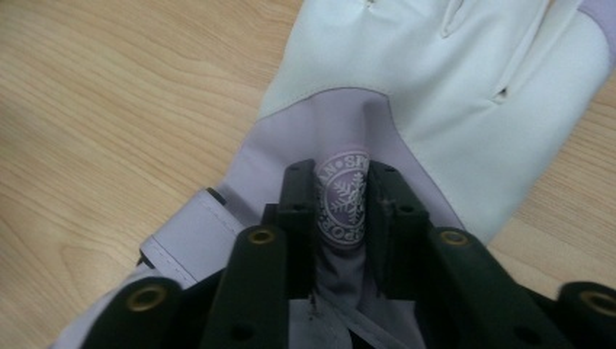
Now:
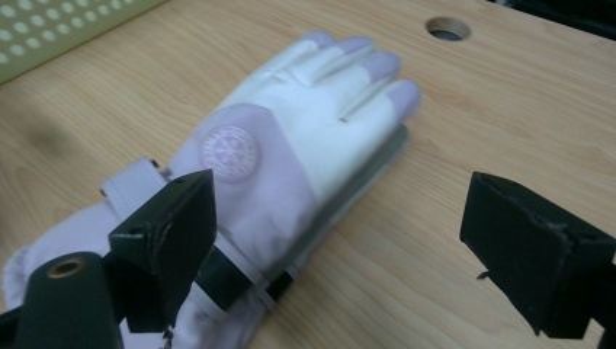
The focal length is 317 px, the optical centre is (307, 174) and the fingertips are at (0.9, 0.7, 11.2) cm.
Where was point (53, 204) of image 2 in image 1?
[54, 240]
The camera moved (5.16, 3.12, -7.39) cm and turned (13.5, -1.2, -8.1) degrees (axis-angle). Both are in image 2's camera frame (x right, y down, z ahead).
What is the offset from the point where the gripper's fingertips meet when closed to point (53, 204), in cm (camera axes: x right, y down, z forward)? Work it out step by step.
In image 1: (54, 240)
Lens distortion: small
Corrected for the turn = (54, 240) rotated by (-13.5, 1.2, 8.1) degrees = (36, 282)
Shift in y = 282 − 204 = 78 px
Pixels from centre = 282 − 174 = 108 px
Depth = (focal length × move down − pixels from centre × move ahead) / shift = (317 × 3.12 − 108 × (-7.39)) / 78 = (989.04 − (-798.12)) / 78 = 1787.16 / 78 = 22.9 cm
Right of the camera ≈ -18.6 cm
Down from the camera ≈ 2.2 cm
From the fingertips = (right, down, depth) − fingertips = (-18.6, 2.2, 22.9) − (0.9, 0.7, 11.2) = (-19.5, 1.5, 11.7) cm
Between the fingers? no
